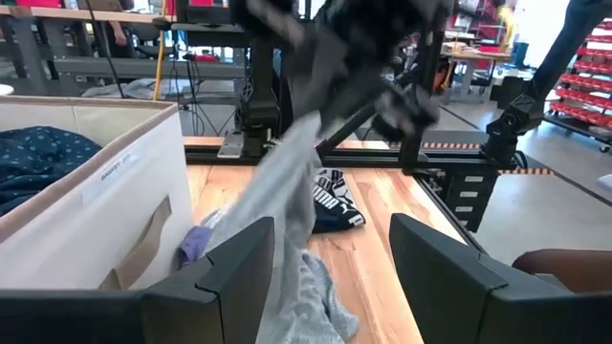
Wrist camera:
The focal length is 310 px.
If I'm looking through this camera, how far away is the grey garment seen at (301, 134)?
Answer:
8.2 inches.
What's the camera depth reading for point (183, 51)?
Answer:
43.2 inches.
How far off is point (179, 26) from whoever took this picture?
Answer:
41.0 inches.
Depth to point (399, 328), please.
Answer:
14.3 inches.
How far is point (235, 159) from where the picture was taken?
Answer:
28.8 inches.
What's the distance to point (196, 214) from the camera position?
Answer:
21.7 inches.
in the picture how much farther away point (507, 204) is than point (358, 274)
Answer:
75.9 inches.
